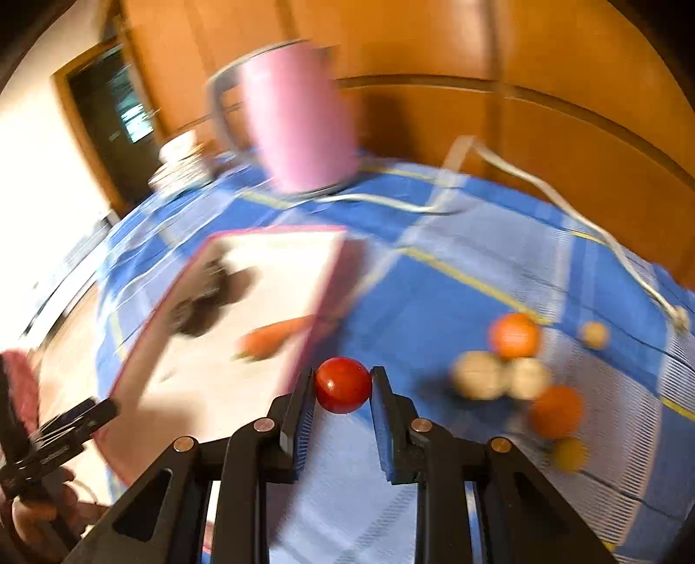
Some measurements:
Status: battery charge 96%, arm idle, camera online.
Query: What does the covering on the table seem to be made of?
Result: Woven fabric
Query: Could you check which is nearer to the camera, the red tomato at <343, 384> or the point at <210, 257>?
Result: The red tomato at <343, 384>.
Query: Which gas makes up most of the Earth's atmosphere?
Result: Nitrogen
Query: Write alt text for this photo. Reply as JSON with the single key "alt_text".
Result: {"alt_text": "A black gripper holds a small round red item above a table with a blue checked cloth, a pink-rimmed tray and a pink kettle."}
Query: Tell me whether the point at <296, 145> is closer to the camera than the point at <341, 284>.
Result: Nope.
Query: distance from camera to the point at <258, 109> in cm?
Result: ~27.1 cm.
Query: Can you tell how much farther the camera is from the point at <475, 188> than from the point at <412, 396> in cm?
Result: ~14.0 cm.
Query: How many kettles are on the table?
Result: There is one kettle on the table.
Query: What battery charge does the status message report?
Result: 96%
